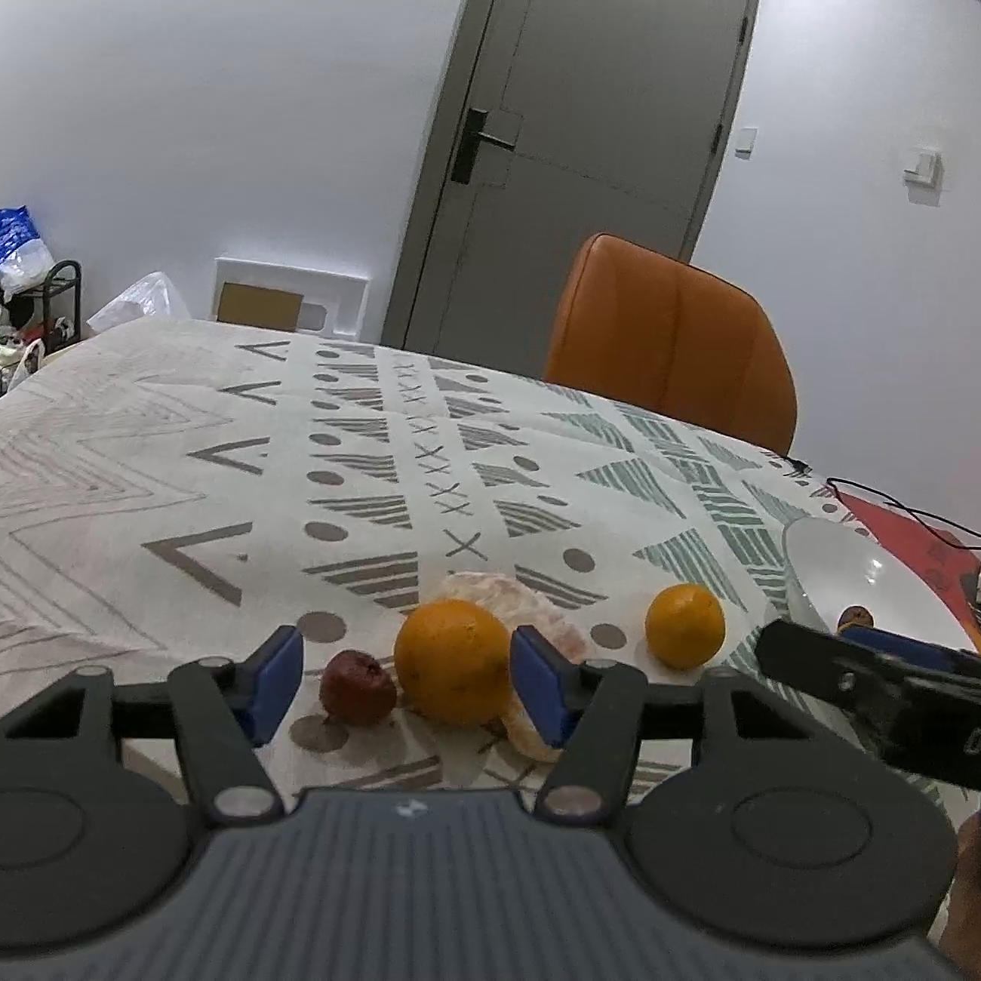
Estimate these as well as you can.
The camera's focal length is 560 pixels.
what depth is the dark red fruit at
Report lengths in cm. 16.7
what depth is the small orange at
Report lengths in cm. 21.7
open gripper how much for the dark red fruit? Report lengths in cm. 2.4
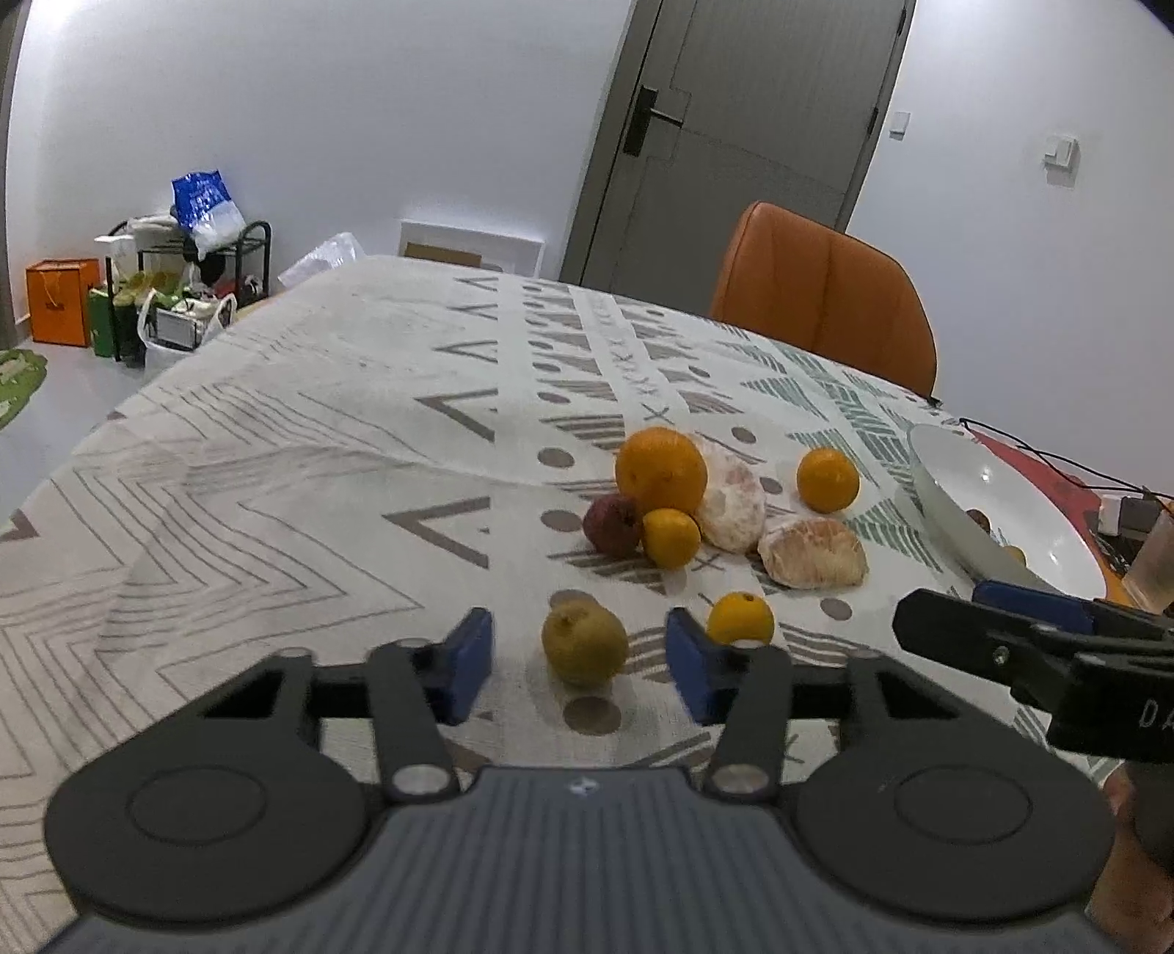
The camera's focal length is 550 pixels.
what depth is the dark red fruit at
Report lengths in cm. 21.7
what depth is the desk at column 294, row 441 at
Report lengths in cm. 22.6
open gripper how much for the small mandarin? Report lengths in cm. 2.6
